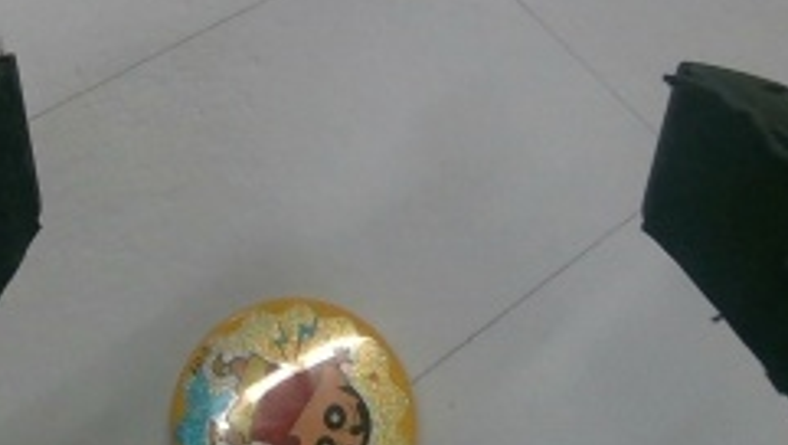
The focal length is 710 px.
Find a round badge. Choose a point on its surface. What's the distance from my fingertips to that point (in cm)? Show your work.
Where the fingertips would meet: pixel (325, 129), depth ≈ 10.8 cm
Round badge: pixel (292, 417), depth ≈ 12.7 cm
Ahead = object depth - fingertip depth = 12.7 - 10.8 = 1.9 cm
Right of the fingertips ≈ -0.5 cm
Down from the fingertips ≈ 5.1 cm
Distance = √(ahead² + right² + down²) = √(1.9² + (-0.5)² + 5.1²) = 5.5 cm
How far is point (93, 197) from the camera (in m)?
0.152
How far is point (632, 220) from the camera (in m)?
0.154
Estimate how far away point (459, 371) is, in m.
0.138
